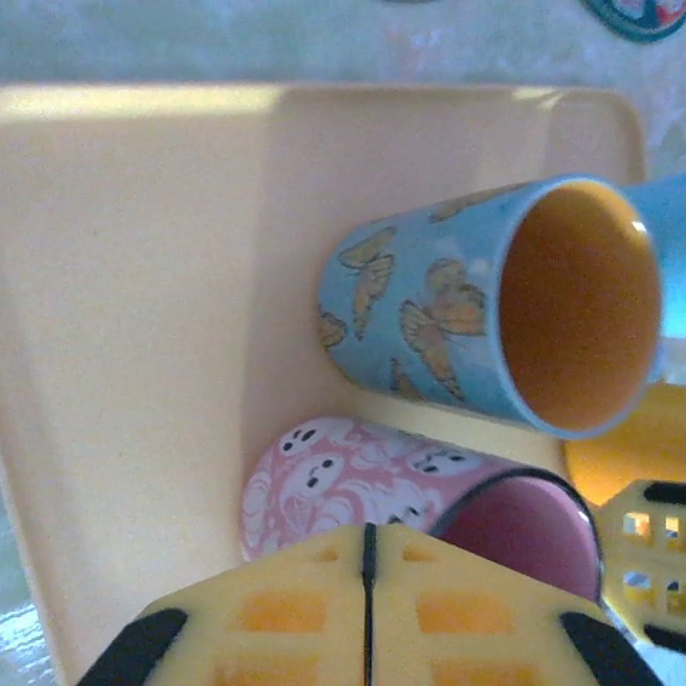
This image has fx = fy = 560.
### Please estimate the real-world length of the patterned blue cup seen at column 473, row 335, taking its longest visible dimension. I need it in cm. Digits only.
13.0

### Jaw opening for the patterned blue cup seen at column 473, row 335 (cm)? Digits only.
7.3

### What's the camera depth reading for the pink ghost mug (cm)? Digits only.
19.2

